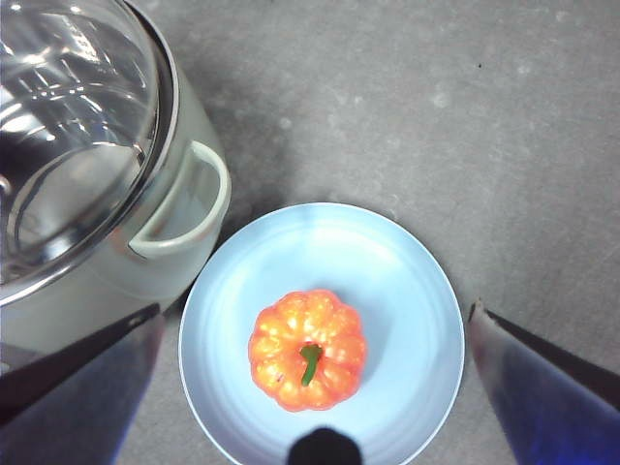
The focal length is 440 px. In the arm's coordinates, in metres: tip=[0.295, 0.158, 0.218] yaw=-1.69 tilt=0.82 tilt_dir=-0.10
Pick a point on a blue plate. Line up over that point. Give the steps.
Blue plate: at (345, 249)
Where the gripper would land: (317, 379)
Offset right in the picture ≈ 0.021 m
Offset up in the picture ≈ 0.105 m
Picture right, in the arm's axes = (cos(yaw), sin(yaw)) = (cos(-1.69), sin(-1.69)) = (-0.119, -0.993)
Picture up, in the arm's axes = (-sin(yaw), cos(yaw)) = (0.993, -0.119)
Move = offset right * picture right + offset up * picture up = 0.021 * (-0.119, -0.993) + 0.105 * (0.993, -0.119) = (0.102, -0.033) m
Goal = tip + move = (0.295, 0.158) + (0.102, -0.033) = (0.397, 0.125) m
Length of the move = sqrt(0.102^2 + (-0.033)^2) = 0.107 m
Lined up to begin with (within 0.02 m)? 0.107 >= 0.02, so no
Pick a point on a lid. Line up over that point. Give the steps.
Lid: at (78, 99)
Where the gripper would land: (317, 379)
Offset right in the picture ≈ -0.197 m
Offset up in the picture ≈ 0.215 m
Picture right, in the arm's axes = (cos(yaw), sin(yaw)) = (cos(-1.69), sin(-1.69)) = (-0.119, -0.993)
Picture up, in the arm's axes = (-sin(yaw), cos(yaw)) = (0.993, -0.119)
Move = offset right * picture right + offset up * picture up = -0.197 * (-0.119, -0.993) + 0.215 * (0.993, -0.119) = (0.237, 0.170) m
Goal = tip + move = (0.295, 0.158) + (0.237, 0.170) = (0.532, 0.328) m
Length of the move = sqrt(0.237^2 + 0.170^2) = 0.292 m
Lined up to begin with (within 0.02 m)? 0.292 >= 0.02, so no
